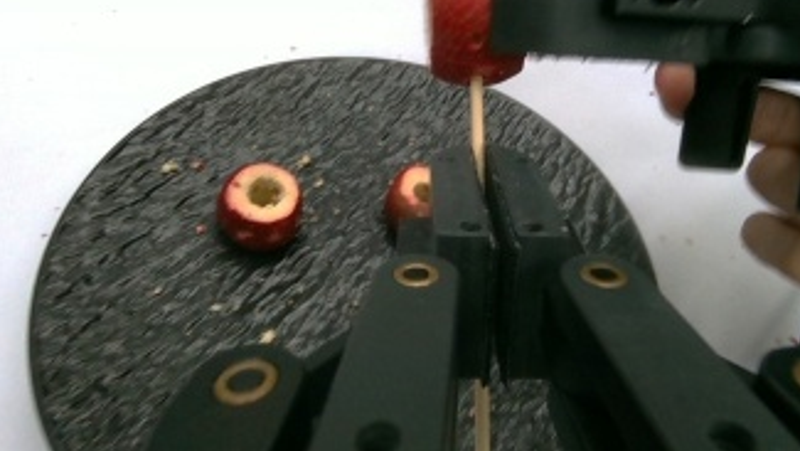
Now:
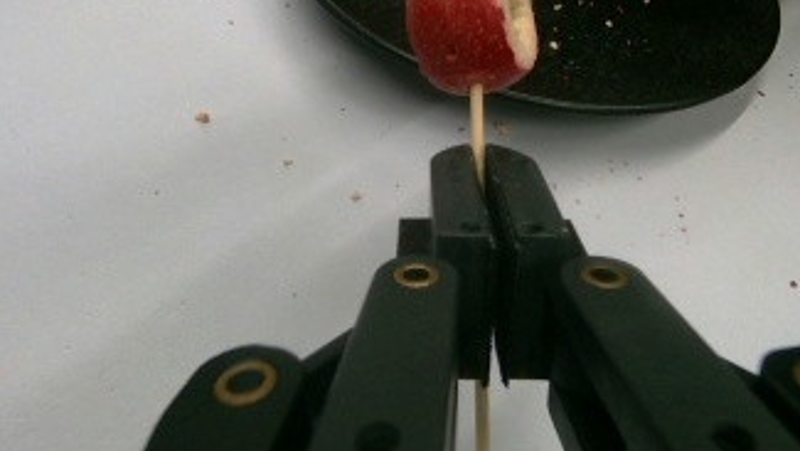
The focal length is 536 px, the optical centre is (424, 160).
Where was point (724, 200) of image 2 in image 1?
out of view
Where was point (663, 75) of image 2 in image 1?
out of view
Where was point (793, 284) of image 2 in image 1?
out of view
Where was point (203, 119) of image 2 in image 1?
out of view
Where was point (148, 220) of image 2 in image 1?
out of view
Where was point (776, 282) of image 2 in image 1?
out of view
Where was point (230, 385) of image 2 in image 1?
on the gripper
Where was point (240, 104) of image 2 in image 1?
out of view
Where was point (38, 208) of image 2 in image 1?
out of view
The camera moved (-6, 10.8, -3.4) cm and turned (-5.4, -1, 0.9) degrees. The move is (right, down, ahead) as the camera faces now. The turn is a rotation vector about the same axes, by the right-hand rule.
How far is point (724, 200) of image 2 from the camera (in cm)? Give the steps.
Match in image 1: out of view, so can't triangulate
Depth by eye: about 17.8 cm
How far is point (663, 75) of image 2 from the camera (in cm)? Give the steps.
Match in image 1: out of view, so can't triangulate
Depth by eye: about 18.6 cm
